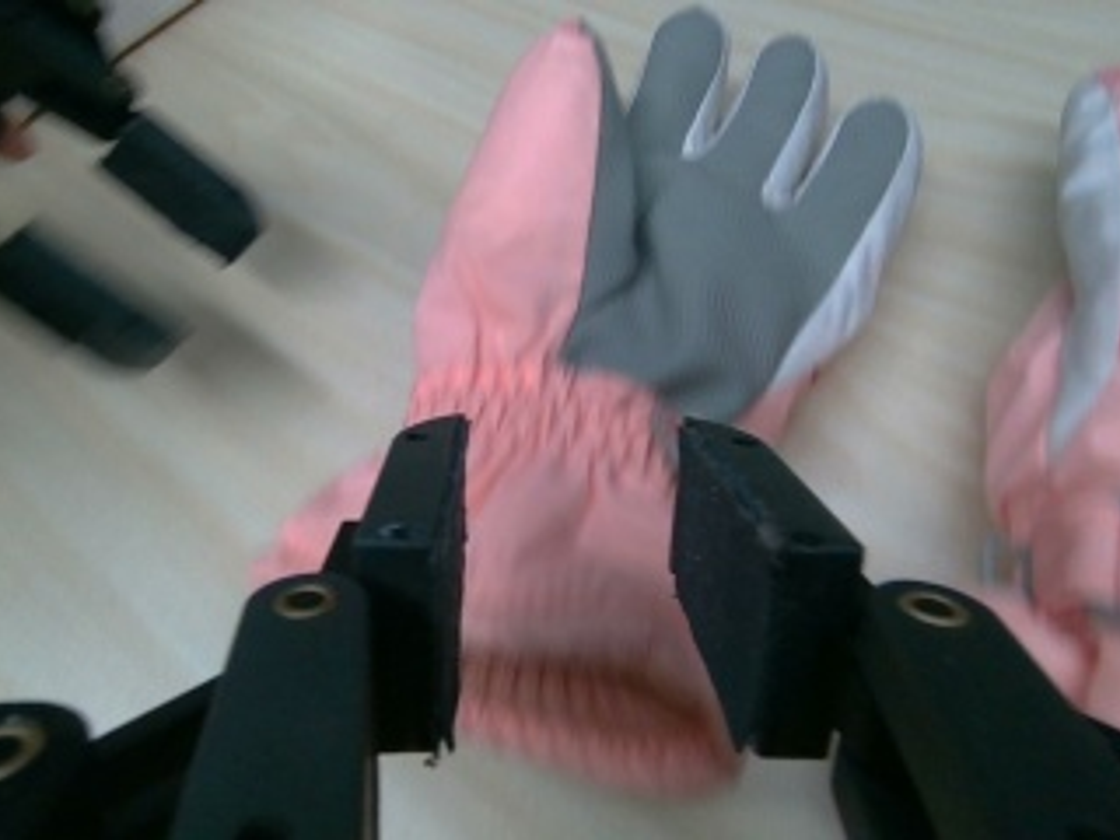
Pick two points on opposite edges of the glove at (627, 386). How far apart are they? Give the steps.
True size ~ 8.6 cm
Endpoints: (419, 323), (777, 433)
Size in the image = sqrt((777 - 419)**2 + (433 - 323)**2) = 375 px
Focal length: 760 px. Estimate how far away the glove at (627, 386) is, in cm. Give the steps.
Distance = focal length * true size / size in the image = 760 * 8.6 / 375 = 17.4 cm
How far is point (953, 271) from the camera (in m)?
0.204
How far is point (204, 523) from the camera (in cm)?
20.0
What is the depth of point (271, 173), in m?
0.267
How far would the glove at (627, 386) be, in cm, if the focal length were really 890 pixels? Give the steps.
Distance = focal length * true size / size in the image = 890 * 8.6 / 375 = 20.4 cm
